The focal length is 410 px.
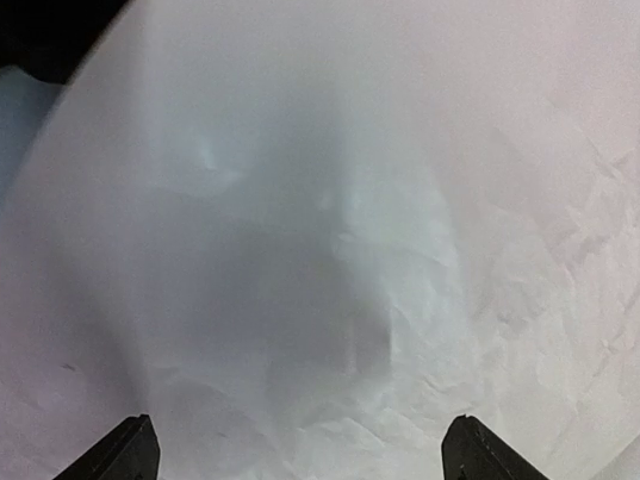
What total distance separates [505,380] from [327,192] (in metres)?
0.12

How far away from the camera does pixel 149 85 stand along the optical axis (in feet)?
0.31

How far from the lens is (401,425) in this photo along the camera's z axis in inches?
5.40

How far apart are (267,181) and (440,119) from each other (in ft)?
0.21

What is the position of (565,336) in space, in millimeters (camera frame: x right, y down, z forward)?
(122, 48, 173)

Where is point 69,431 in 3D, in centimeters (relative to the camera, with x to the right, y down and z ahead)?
(-7.2, 5.6, 9.3)

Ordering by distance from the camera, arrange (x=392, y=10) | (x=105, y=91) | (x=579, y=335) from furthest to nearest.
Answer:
(x=579, y=335)
(x=392, y=10)
(x=105, y=91)

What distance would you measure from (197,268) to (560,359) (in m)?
0.18

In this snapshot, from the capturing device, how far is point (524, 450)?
175 millimetres

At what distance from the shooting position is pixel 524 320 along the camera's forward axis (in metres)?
0.16

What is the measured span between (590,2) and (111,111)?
240 mm

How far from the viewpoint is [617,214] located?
0.18 meters

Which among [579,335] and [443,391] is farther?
[579,335]

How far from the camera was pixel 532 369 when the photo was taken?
165 millimetres

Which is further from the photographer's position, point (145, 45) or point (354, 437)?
point (354, 437)

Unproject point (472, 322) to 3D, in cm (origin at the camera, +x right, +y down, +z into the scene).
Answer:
(5.8, 3.1, 14.4)

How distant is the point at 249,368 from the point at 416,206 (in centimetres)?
7.2

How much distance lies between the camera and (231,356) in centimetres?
11.0

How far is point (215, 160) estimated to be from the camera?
0.10m

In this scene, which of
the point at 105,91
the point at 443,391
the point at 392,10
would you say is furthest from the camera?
the point at 443,391

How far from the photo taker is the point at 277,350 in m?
0.12

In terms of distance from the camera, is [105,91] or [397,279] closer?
[105,91]

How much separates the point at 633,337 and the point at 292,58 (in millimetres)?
271
